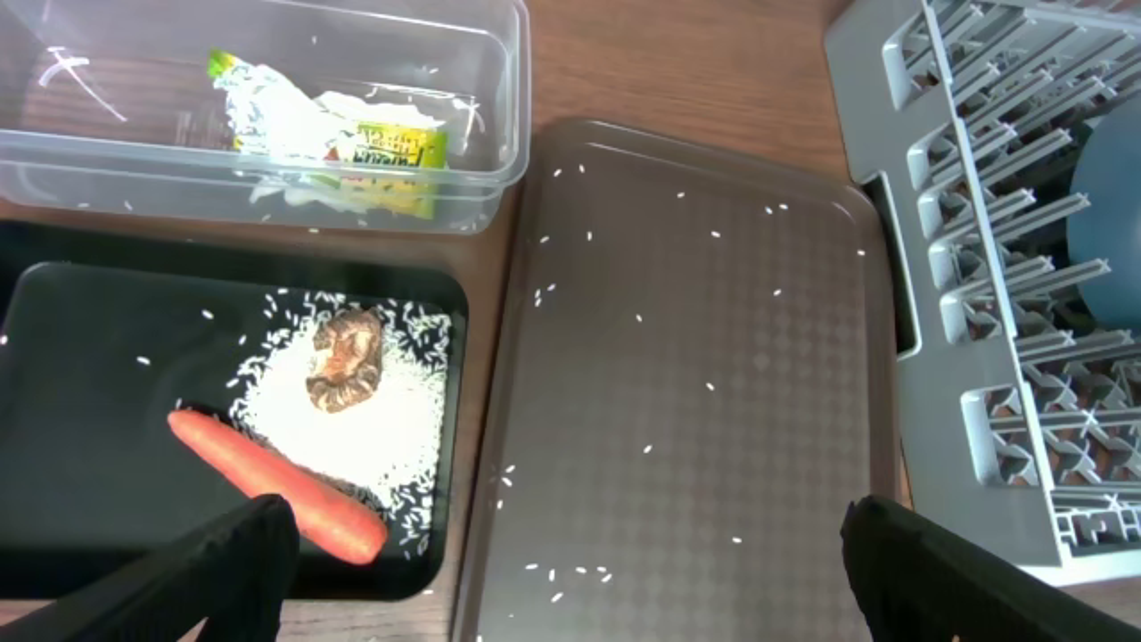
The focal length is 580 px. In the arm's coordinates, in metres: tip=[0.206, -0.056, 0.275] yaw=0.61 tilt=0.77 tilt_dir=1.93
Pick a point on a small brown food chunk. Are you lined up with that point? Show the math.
Small brown food chunk: pixel (343, 382)
Spot straight below the gripper: (462, 497)
Error right in the image ≈ -0.074 m
Error up in the image ≈ 0.064 m
Image right, in the arm's axes = (cos(yaw), sin(yaw)) = (cos(0.61), sin(0.61)) = (0.820, 0.573)
Image up, in the arm's axes = (-sin(yaw), cos(yaw)) = (-0.573, 0.820)
Move = error right × image right + error up × image up = -0.074 × (0.820, 0.573) + 0.064 × (-0.573, 0.820) = (-0.097, 0.010) m
Goal = tip + move = (0.206, -0.056) + (-0.097, 0.010) = (0.109, -0.046) m
Distance to move = √((-0.097)² + 0.010²) = 0.098 m
Lined up (within 0.02 m)? 0.098 ≥ 0.02, so no
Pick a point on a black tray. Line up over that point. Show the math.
Black tray: pixel (109, 489)
Spot straight below the gripper: (462, 497)
Error right in the image ≈ -0.192 m
Error up in the image ≈ 0.001 m
Image right, in the arm's axes = (cos(yaw), sin(yaw)) = (cos(0.61), sin(0.61)) = (0.820, 0.573)
Image up, in the arm's axes = (-sin(yaw), cos(yaw)) = (-0.573, 0.820)
Move = error right × image right + error up × image up = -0.192 × (0.820, 0.573) + 0.001 × (-0.573, 0.820) = (-0.158, -0.109) m
Goal = tip + move = (0.206, -0.056) + (-0.158, -0.109) = (0.048, -0.165) m
Distance to move = √((-0.158)² + (-0.109)²) = 0.192 m
Lined up already (within 0.02 m)? 0.192 ≥ 0.02, so no
